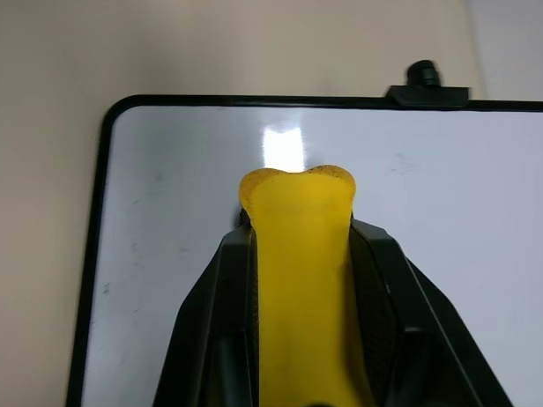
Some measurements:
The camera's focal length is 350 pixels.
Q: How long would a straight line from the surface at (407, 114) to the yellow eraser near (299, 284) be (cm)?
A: 8.1 cm
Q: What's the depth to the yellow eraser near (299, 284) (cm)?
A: 8.7 cm
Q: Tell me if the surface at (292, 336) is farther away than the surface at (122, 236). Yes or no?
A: no
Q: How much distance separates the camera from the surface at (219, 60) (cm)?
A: 14.5 cm
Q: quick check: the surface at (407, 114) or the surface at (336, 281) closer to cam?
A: the surface at (336, 281)
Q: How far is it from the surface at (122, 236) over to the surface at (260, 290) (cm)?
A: 4.9 cm
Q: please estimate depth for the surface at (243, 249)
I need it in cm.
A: 8.4 cm
